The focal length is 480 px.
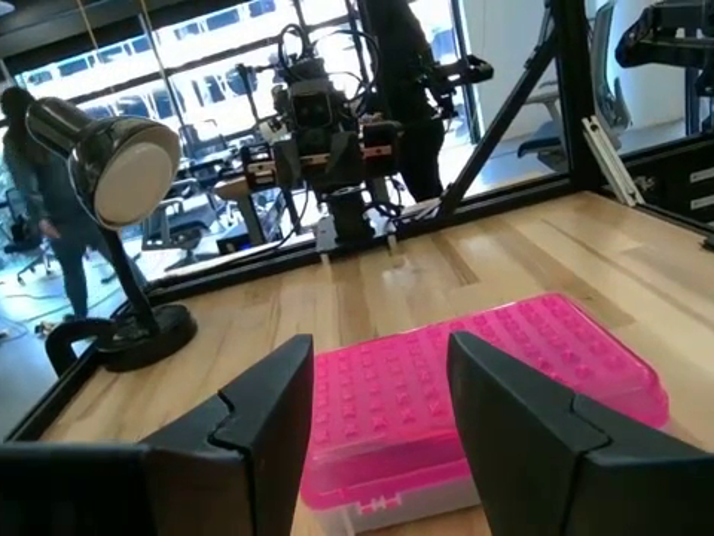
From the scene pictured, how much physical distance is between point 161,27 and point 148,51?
10.44 inches

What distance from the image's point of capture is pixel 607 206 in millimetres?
669

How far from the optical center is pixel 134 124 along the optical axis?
0.490 meters

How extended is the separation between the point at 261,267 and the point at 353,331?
0.293 m

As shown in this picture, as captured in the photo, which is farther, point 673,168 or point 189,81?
point 189,81

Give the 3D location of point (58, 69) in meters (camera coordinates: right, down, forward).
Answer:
(-2.871, -1.911, 4.510)

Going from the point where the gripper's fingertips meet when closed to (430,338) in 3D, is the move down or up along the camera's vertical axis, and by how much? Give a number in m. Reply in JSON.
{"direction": "down", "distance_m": 0.031}

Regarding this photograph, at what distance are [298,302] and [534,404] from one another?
57.6 centimetres

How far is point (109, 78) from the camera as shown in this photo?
4.508 metres

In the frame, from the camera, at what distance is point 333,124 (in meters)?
0.578

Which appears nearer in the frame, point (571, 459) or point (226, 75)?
point (571, 459)

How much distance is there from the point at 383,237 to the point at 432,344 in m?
0.423

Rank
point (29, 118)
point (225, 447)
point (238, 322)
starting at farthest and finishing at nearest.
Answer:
1. point (238, 322)
2. point (29, 118)
3. point (225, 447)

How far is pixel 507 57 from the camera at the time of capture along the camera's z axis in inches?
154.94

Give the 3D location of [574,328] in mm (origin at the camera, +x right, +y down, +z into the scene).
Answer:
(140, 39, 315)

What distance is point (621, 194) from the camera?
2.193 feet

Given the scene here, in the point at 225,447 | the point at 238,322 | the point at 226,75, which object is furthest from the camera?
the point at 226,75

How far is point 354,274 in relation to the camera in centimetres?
68.1

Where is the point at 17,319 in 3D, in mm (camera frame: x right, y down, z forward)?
(-2783, 420, 3806)

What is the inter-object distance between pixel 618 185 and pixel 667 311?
1.025 feet

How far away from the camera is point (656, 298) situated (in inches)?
17.22

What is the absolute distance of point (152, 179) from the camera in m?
0.519

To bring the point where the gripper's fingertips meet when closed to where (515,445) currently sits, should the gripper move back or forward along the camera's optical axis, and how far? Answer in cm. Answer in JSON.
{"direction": "back", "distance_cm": 3.5}

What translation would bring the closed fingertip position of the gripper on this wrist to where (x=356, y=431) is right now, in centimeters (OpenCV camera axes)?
(-0.7, 7.3, 16.4)

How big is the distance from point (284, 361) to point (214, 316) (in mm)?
618

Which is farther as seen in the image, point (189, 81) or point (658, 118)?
point (189, 81)

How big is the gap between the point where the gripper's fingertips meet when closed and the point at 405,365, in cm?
22.5
